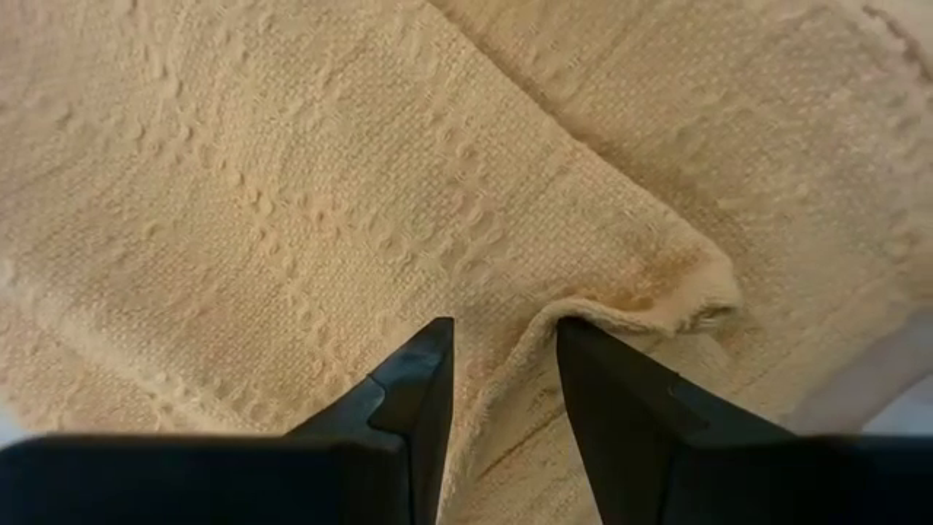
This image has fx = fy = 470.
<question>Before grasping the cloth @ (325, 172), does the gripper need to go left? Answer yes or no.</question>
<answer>Yes.</answer>
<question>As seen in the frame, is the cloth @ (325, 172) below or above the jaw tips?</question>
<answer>Above.</answer>
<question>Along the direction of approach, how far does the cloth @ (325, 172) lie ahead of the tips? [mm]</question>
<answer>Approx. 21 mm.</answer>
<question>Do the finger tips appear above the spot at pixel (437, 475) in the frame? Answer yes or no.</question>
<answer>Yes.</answer>
